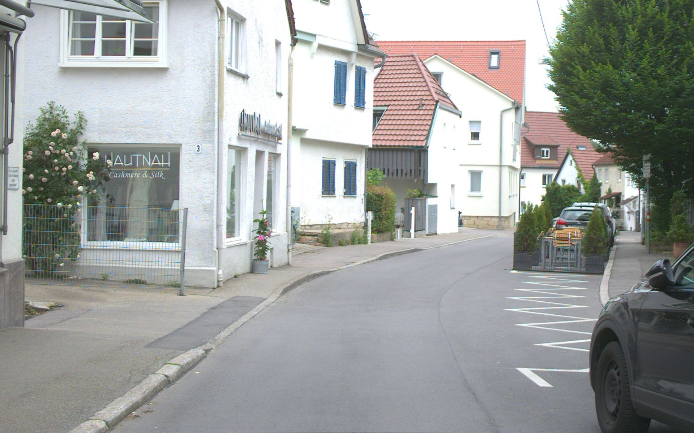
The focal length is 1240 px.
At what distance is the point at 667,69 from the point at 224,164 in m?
17.9

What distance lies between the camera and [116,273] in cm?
2005

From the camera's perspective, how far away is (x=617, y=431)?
7991mm

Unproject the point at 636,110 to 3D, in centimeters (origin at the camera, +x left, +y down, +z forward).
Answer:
(-808, -280, 3425)

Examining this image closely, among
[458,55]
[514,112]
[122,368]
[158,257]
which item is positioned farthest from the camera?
[458,55]

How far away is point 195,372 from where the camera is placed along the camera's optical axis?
11182 mm

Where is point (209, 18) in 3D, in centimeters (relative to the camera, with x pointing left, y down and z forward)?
(218, -311, 1991)

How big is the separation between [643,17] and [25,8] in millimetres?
24733

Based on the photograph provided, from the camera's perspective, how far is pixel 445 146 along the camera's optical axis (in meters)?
53.8

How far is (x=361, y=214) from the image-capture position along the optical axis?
39.5 metres

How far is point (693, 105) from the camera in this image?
33.6 meters

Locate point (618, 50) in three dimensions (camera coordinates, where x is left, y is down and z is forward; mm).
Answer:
(-7759, -4541, 35035)

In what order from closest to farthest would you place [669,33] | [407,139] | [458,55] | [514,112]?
[669,33]
[407,139]
[514,112]
[458,55]

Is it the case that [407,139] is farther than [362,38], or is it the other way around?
[407,139]

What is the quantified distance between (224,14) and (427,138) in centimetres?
3367

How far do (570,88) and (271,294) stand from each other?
65.6 feet

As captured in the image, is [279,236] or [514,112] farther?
[514,112]

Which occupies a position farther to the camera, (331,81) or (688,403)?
(331,81)

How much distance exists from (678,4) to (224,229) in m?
19.3

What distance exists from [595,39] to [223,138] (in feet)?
60.2

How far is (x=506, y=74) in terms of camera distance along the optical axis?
78.3 m

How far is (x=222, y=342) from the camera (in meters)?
13.7

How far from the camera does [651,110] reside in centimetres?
3428
